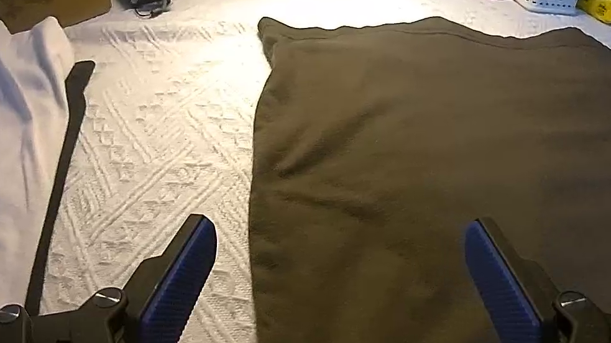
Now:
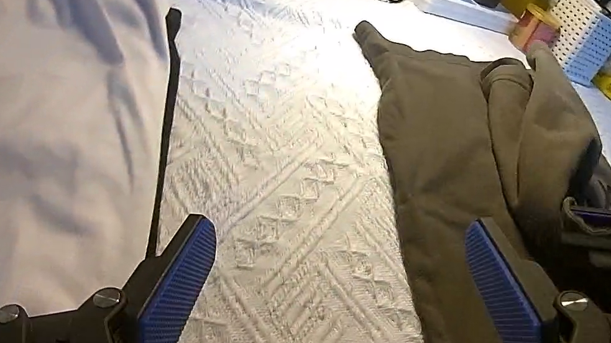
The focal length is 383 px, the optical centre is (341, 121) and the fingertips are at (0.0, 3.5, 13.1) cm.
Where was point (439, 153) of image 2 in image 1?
[316, 131]
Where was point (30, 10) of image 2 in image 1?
out of view
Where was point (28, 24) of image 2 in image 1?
out of view
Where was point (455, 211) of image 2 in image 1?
[325, 189]
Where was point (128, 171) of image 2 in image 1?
[26, 200]
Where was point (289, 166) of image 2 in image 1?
[156, 174]
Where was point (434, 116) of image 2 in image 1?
[321, 94]
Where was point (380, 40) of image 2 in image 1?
[277, 31]
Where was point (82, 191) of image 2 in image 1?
out of view
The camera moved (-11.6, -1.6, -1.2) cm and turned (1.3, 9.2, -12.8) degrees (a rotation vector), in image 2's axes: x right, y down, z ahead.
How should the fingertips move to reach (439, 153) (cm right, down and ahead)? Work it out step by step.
Same point in image 1: (316, 131)
Lens distortion: small
Corrected for the turn = (316, 131) rotated by (-1.3, -9.2, 12.8) degrees = (251, 127)
Shift in x = 251 - 439 = -188 px
Pixels from centre = 251 - 341 = -90 px
Depth = (focal length × move right - pixels from centre × move ahead) / shift = (383 × (-11.6) - (-90) × (-1.2)) / (-188) = (-4442.8 - 108) / (-188) = -4550.8 / (-188) = 24.2 cm
Right of the camera = (x - centre x) × depth / focal length = (439 - 341) × 24.2 / 383 = 6.2 cm
Down from the camera = (y - centre y) × depth / focal length = (153 - 121) × 24.2 / 383 = 2.0 cm
Offset = (right, down, depth) - fingertips = (6.2, 2.0, 24.2) - (0.0, 3.5, 13.1) = (6.2, -1.5, 11.1) cm
Is that point where the fingertips would close? no
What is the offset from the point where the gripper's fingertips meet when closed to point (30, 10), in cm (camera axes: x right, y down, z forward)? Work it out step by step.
Same point in image 1: out of view, so can't triangulate
Depth by eye ≈ 14.8 cm
Right of the camera ≈ -16.7 cm
Down from the camera ≈ -5.9 cm
Offset = (right, down, depth) - fingertips = (-16.7, -5.9, 14.8) - (0.0, 3.5, 13.1) = (-16.7, -9.4, 1.7) cm
Is that point where the fingertips would close? no
